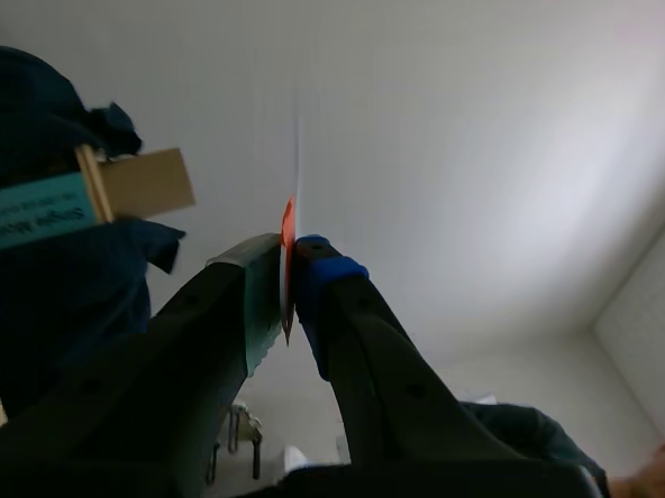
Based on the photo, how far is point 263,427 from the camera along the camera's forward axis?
2.373 meters

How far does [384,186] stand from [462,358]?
139.7 centimetres

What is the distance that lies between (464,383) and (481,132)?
1.579 metres

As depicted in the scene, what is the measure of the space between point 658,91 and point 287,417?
83.87 inches

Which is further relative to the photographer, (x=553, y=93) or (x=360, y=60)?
(x=553, y=93)

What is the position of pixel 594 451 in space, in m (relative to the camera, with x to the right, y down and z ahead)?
(1.240, 0.959, 2.066)

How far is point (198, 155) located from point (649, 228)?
5.417ft

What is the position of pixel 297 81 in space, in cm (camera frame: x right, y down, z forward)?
(-7.5, -35.9, 93.0)

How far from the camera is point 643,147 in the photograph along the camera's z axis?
4.230 ft

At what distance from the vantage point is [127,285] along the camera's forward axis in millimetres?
530

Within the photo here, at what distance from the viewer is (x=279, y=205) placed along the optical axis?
1.197m

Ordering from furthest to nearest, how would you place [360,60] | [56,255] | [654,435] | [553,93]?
[654,435], [553,93], [360,60], [56,255]

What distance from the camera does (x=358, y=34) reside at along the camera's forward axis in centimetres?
87.8

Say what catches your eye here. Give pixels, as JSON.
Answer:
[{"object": "thin orange-red strip", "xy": [289, 224]}]

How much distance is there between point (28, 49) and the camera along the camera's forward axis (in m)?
0.770

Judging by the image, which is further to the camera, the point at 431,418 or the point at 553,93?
the point at 553,93

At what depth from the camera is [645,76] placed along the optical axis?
1095 millimetres

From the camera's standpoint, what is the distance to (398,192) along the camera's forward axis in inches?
49.16
